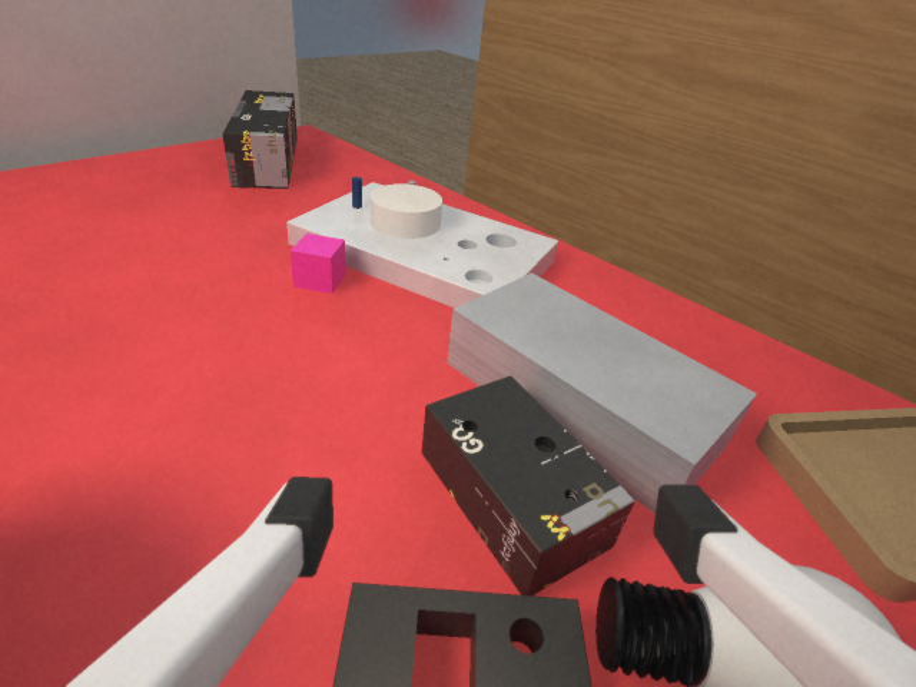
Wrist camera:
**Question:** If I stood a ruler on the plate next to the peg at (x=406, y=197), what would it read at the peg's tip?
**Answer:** Around 0.7 in.

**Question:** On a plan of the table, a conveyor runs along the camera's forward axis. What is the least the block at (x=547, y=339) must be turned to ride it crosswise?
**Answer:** Around 45 degrees.

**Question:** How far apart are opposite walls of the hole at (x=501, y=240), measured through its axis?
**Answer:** Around 0.9 in.

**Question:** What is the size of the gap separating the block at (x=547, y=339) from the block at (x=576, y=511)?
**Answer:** Around 0.4 in.

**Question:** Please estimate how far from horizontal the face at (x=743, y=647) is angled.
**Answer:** Around 38 degrees.

